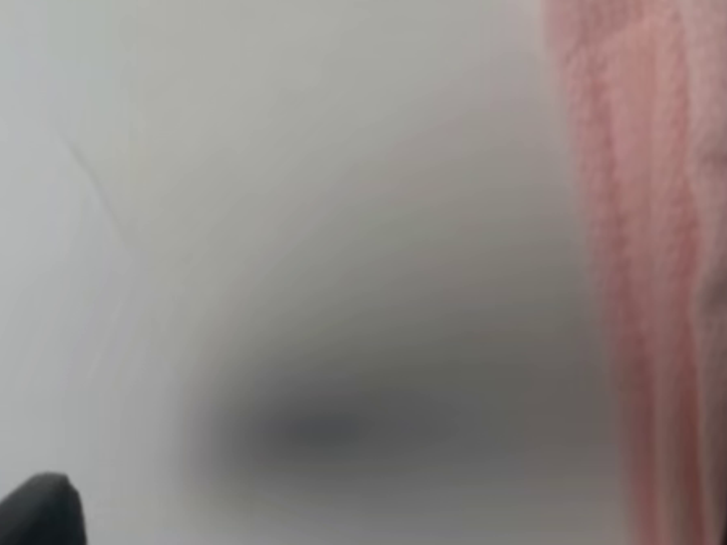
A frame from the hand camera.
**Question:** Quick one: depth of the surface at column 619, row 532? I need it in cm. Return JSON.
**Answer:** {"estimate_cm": 13.5}

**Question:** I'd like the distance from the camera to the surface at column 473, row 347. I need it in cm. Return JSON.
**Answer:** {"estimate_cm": 12.8}

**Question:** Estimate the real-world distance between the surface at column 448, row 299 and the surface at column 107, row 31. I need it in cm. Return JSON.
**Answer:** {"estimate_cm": 5.3}

